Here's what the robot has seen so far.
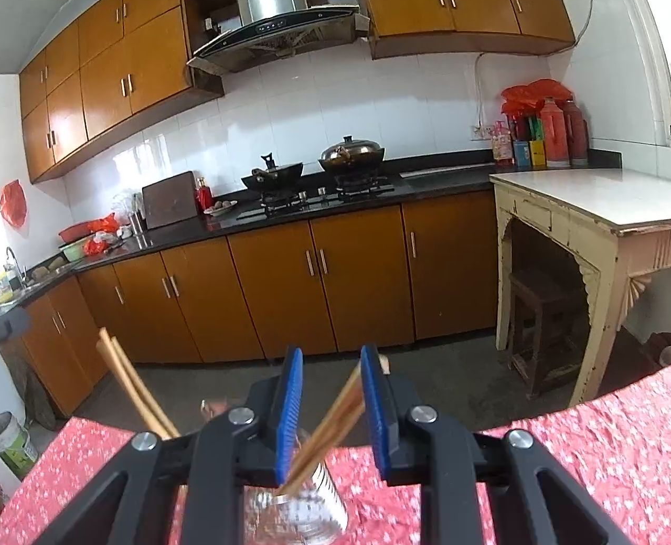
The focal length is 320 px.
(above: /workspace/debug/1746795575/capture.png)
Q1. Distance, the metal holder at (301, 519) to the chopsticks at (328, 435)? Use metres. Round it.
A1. 0.11

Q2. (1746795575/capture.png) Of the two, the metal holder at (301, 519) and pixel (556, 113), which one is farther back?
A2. pixel (556, 113)

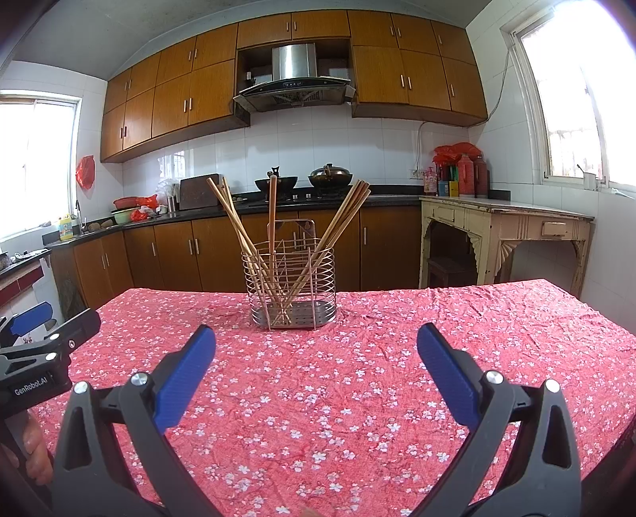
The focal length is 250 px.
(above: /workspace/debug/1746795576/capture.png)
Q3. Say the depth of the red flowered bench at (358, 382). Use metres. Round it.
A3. 0.26

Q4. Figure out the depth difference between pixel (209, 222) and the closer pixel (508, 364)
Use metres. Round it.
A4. 1.24

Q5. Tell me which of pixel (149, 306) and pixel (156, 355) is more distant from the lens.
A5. pixel (149, 306)

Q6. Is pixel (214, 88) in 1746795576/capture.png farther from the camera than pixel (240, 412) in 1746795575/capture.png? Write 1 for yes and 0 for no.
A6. 1

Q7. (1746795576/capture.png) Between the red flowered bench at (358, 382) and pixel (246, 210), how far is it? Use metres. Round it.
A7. 1.36

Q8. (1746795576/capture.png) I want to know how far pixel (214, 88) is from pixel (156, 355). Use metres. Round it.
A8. 1.87

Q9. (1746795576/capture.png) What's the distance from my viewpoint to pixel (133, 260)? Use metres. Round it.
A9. 1.59

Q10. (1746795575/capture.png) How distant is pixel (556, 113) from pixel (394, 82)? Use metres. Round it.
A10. 0.86

